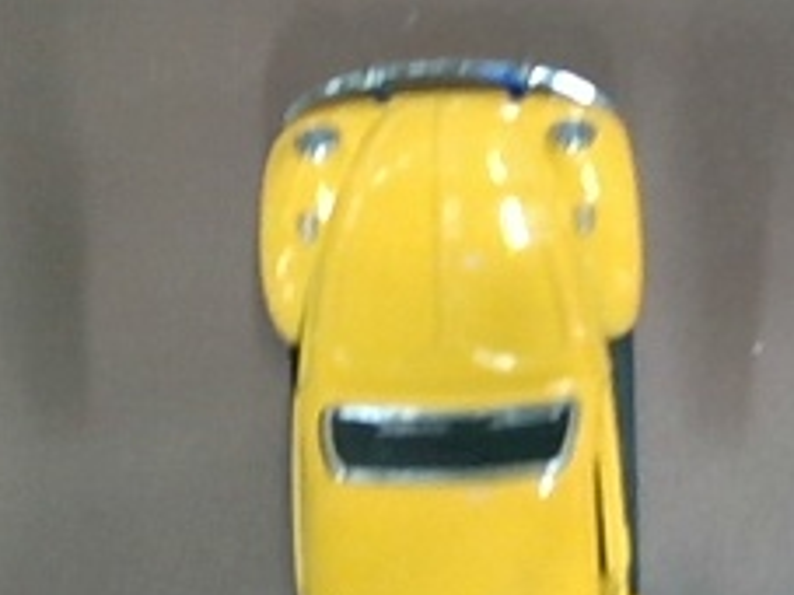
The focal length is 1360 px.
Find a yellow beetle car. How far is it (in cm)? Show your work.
Location: (445, 218)
Opposite edges: (290, 479), (633, 476)
Apparent size = √((633 - 290)² + (479 - 476)²) = 343 px
True size ≈ 4.0 cm
Distance = focal length · true size / apparent size = 1360 · 4.0 / 343 = 15.9 cm
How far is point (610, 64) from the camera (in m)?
0.176
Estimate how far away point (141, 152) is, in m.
0.178
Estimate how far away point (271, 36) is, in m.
0.176
